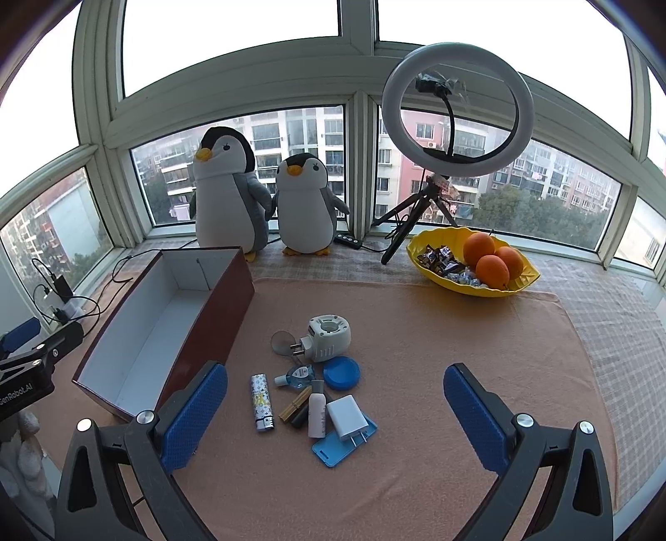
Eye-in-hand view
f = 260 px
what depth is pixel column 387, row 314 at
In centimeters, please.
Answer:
approx. 42.5 centimeters
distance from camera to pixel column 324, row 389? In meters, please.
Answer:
approx. 0.328 meters
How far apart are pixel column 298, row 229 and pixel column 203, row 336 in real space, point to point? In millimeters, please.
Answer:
approx. 302 millimeters
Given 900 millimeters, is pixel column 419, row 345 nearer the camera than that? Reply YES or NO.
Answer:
YES
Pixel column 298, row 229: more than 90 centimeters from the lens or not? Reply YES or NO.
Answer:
NO
